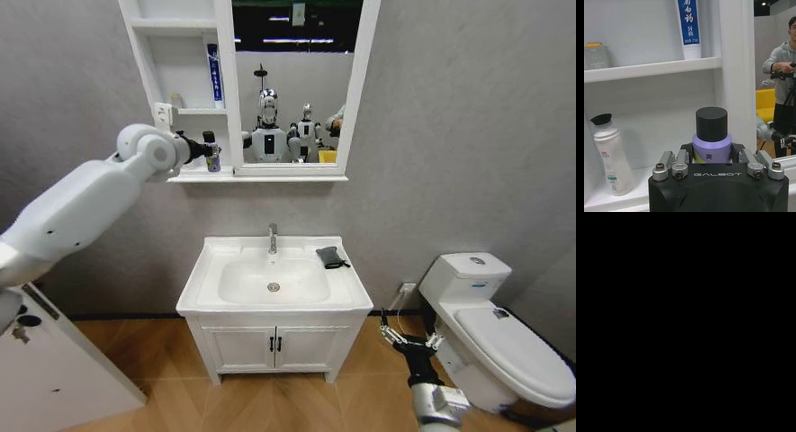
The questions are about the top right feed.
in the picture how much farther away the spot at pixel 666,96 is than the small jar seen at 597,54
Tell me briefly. Depth difference is 6.5cm.
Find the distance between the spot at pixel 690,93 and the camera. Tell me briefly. It's 38.1cm away.
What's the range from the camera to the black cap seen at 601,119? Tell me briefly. About 30.4cm.
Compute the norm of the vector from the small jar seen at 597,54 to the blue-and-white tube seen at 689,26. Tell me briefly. It's about 16.8cm.
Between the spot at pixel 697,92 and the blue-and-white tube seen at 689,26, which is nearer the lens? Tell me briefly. The nearer one is the blue-and-white tube seen at 689,26.
